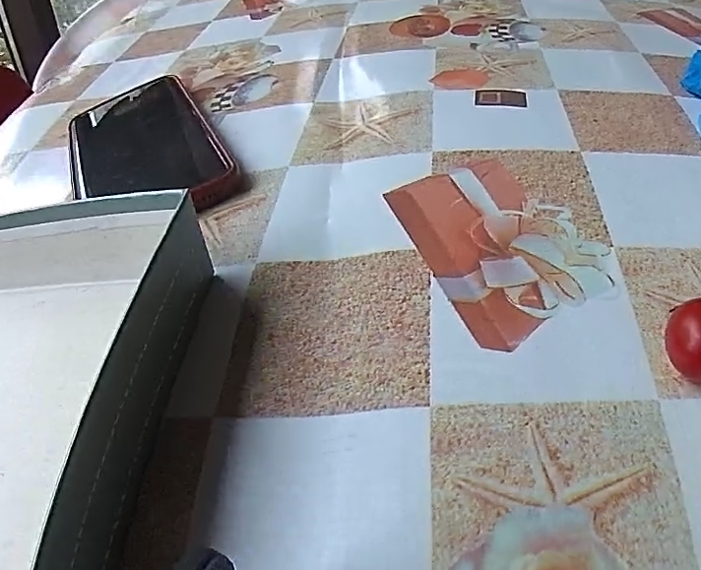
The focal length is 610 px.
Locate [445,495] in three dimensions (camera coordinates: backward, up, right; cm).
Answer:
(-13.9, -5.1, 2.2)

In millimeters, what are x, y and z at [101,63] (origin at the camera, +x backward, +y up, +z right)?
(-444, 182, -208)

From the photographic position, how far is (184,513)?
5.81 inches

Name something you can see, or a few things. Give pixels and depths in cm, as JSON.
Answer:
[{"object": "open box", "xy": [147, 337], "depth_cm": 16.5}, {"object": "phone", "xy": [147, 140], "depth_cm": 29.7}]

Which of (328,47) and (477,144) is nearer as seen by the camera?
(477,144)

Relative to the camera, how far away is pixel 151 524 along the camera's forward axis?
14.7 cm

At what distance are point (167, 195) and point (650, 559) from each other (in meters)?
0.177

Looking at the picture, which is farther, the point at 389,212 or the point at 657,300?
the point at 389,212

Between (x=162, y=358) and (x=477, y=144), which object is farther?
(x=477, y=144)

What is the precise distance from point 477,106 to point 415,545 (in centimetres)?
21.8

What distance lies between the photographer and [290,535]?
138mm

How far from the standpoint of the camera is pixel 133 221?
0.204 m

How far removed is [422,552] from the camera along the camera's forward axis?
12.9 cm

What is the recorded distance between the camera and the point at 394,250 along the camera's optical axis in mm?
209

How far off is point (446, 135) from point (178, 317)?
0.145m

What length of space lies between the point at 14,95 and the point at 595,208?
978mm

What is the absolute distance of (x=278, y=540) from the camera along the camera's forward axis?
0.451 ft

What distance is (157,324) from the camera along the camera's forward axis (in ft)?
0.564
